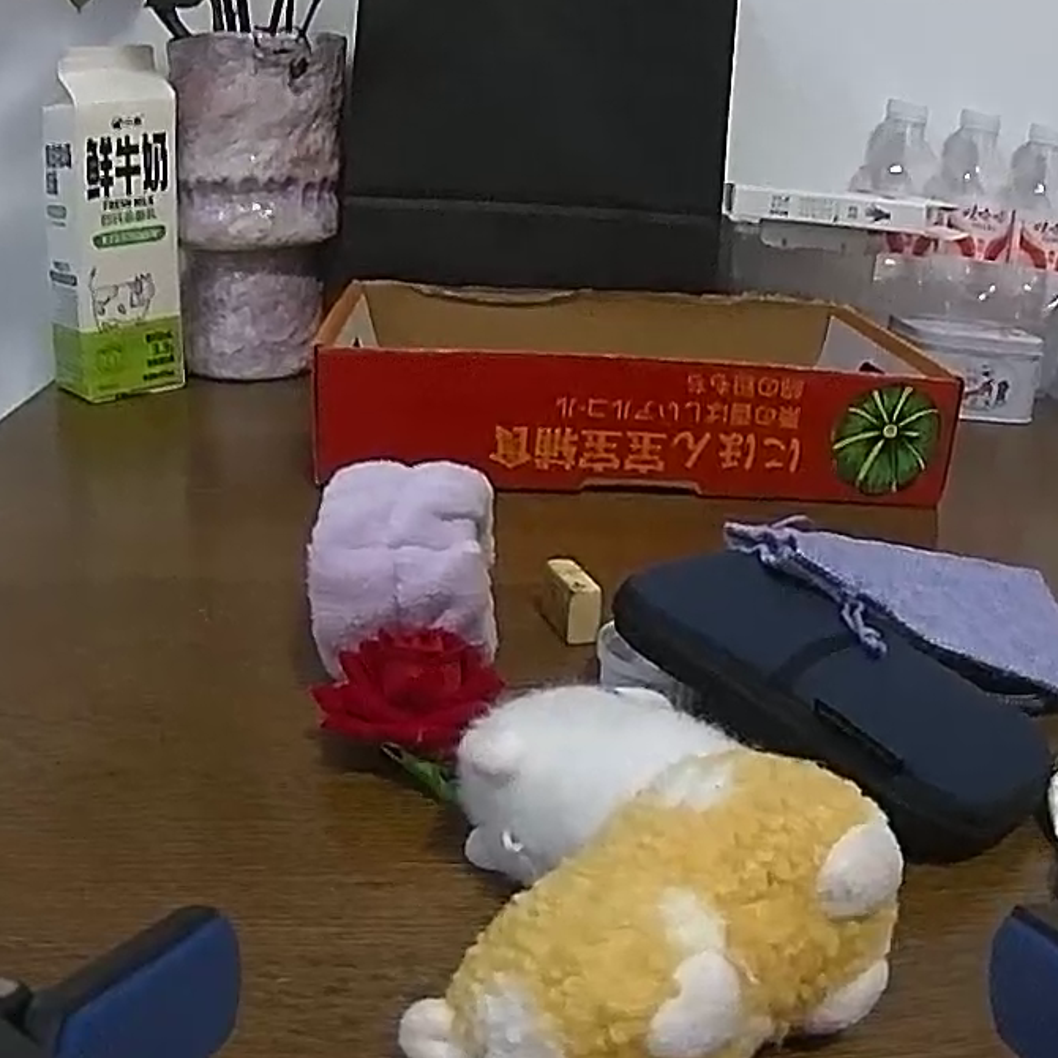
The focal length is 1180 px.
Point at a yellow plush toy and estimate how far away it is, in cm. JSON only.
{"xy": [687, 981], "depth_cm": 19.9}
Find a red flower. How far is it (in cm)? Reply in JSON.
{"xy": [411, 689], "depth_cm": 32.8}
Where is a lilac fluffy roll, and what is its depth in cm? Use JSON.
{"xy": [403, 586], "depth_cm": 35.4}
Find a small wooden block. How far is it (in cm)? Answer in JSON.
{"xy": [572, 594], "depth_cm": 42.0}
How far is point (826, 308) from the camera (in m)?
0.783
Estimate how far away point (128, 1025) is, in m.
0.110
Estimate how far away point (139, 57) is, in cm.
66.9
